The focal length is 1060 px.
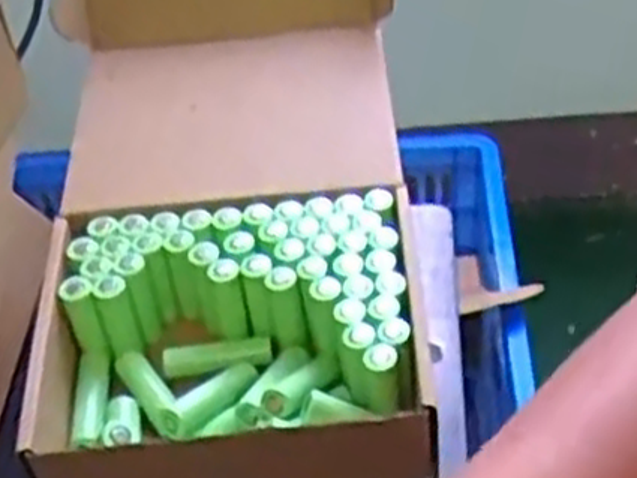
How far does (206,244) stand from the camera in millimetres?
499

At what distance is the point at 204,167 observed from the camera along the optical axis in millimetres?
606

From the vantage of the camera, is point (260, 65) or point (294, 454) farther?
point (260, 65)

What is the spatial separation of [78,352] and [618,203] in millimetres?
1262

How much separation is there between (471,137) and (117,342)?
2.483 ft

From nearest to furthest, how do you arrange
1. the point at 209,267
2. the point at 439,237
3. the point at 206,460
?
the point at 206,460
the point at 209,267
the point at 439,237

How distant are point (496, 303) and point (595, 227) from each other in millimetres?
636

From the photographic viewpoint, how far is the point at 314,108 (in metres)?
0.580

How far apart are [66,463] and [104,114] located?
23.8 centimetres

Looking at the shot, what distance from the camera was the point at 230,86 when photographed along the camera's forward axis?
58.4 cm

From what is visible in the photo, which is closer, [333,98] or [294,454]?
[294,454]

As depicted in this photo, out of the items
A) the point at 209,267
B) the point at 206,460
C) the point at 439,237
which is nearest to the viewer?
the point at 206,460

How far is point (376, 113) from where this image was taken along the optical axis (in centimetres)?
57.8

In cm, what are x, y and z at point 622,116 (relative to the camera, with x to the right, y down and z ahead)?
(46.9, -19.0, 159.8)

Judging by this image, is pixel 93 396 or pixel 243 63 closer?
pixel 93 396

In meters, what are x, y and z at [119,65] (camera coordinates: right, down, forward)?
(-0.109, -0.096, 0.600)

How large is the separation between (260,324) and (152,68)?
0.173 m

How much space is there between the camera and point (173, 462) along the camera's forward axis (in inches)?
16.90

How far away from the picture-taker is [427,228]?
0.564 meters

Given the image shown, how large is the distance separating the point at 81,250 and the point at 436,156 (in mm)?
803

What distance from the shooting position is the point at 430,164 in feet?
4.209

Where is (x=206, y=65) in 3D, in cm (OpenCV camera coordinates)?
(-6.0, -9.4, 58.3)

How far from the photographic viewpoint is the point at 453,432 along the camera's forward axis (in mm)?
490
